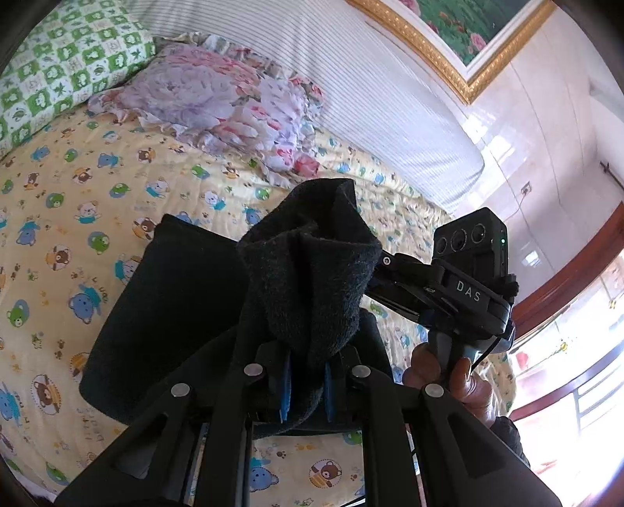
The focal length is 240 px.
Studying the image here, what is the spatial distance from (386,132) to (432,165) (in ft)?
0.71

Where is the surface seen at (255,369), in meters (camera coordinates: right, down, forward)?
(-0.018, 0.038, 0.079)

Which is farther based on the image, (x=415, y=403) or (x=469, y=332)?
(x=469, y=332)

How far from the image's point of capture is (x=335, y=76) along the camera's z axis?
17.67 inches

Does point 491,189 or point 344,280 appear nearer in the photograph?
point 344,280

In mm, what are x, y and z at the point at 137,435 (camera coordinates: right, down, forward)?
(-48, 49, 42)

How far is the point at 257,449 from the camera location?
0.16m

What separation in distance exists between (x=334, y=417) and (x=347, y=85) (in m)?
0.64

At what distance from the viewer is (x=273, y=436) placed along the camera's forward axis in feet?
0.54

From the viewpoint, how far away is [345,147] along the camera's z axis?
54.6 centimetres

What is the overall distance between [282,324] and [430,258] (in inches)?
21.01

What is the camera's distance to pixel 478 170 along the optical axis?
713 millimetres

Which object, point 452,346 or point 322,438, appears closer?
point 452,346

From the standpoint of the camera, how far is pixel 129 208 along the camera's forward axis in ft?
0.69

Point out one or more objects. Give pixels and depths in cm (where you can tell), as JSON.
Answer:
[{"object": "floral pillow", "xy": [218, 101], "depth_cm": 32.2}, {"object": "yellow bear-print bedsheet", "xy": [78, 187]}, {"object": "window", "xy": [577, 359]}, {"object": "green checked pillow", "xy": [59, 70]}, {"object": "striped headboard", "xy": [351, 78], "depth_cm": 45.7}]

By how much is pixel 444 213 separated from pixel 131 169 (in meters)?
0.84

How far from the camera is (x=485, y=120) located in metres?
0.67

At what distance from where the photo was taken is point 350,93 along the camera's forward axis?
488mm
